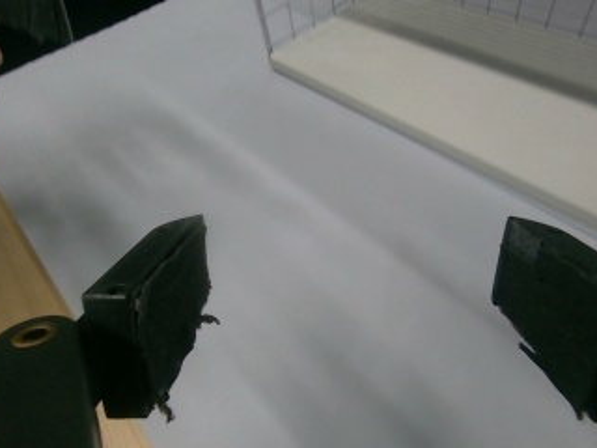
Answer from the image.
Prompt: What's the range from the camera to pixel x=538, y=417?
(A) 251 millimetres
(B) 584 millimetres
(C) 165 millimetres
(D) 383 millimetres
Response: C

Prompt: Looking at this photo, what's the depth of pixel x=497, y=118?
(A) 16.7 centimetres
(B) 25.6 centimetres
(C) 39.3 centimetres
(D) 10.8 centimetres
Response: B

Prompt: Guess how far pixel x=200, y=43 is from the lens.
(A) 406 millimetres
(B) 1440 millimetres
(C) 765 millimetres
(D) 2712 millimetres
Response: A

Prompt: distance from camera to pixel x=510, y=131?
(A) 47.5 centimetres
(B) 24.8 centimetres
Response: B

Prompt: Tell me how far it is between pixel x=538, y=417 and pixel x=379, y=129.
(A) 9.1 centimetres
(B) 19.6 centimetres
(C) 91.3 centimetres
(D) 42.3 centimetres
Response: B

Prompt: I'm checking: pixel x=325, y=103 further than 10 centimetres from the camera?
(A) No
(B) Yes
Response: B

